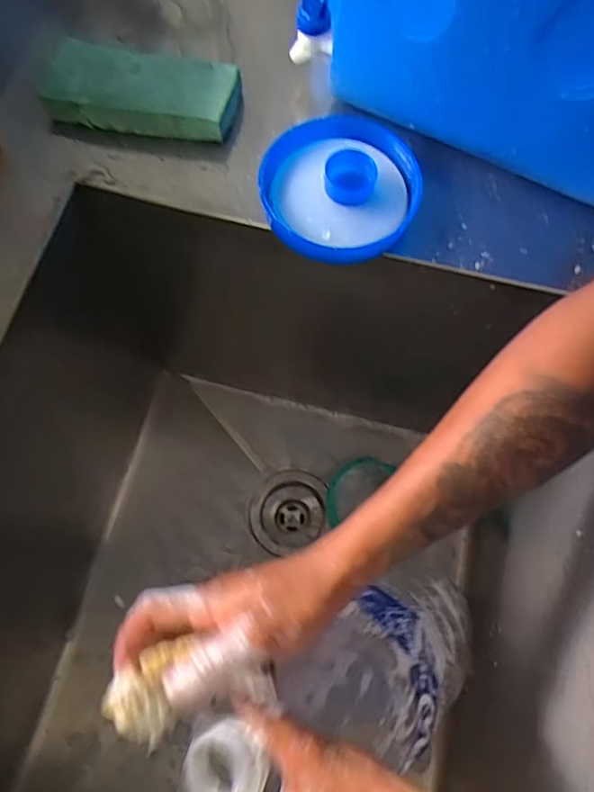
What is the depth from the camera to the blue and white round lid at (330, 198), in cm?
45.7
